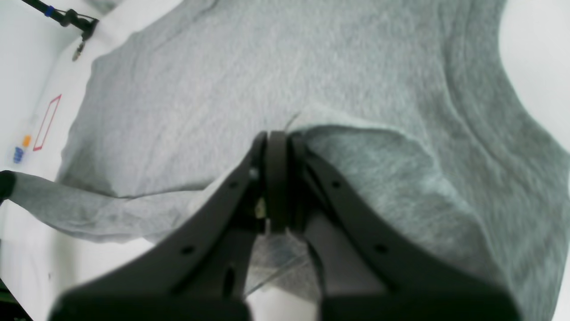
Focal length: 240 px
Q1. Could you work out the distance between the point at x=40, y=80 and the point at x=118, y=135? Answer in inches. Tell me briefly.
A1. Looks like 29.5 in.

Q2. Can you tell how far the point at x=334, y=187 is from the camera? Answer in inches. Tell me briefly.
A2. Maybe 3.2 in.

Q3. Farther one, the point at x=76, y=251 or the point at x=30, y=217? Answer in a sentence.
A3. It would be the point at x=30, y=217.

Q4. How far is the point at x=40, y=80 from where the picture was taken? Answer in inches. Answer in a sentence.
A4. I'd estimate 32.0 in.

Q5. How far away does the point at x=46, y=295 sit from the point where this was shot? Answer in inches. Answer in a sentence.
A5. The point at x=46, y=295 sits about 14.1 in away.

Q6. Camera-to-point at x=136, y=106 range? Answer in inches. Answer in a sentence.
A6. The point at x=136, y=106 sits about 15.2 in away.

Q7. please estimate depth for the point at x=118, y=135
Answer in inches. Answer in a sentence.
A7. The point at x=118, y=135 sits about 15.1 in away.

